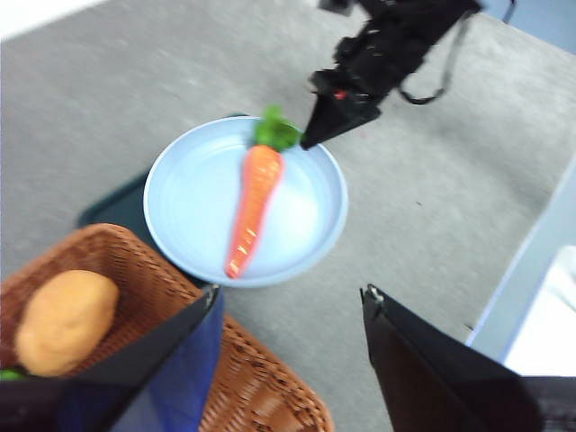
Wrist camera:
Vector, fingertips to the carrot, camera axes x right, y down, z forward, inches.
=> (-1.7, -1.7, 12.5)
